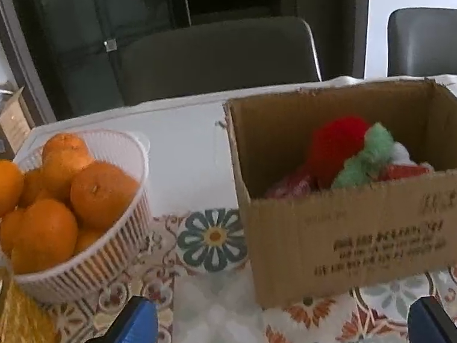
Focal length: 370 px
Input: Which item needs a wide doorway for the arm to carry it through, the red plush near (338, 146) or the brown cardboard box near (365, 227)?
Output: the brown cardboard box
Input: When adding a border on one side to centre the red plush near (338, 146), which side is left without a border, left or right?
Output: left
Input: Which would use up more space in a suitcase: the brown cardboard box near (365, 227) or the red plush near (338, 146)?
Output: the brown cardboard box
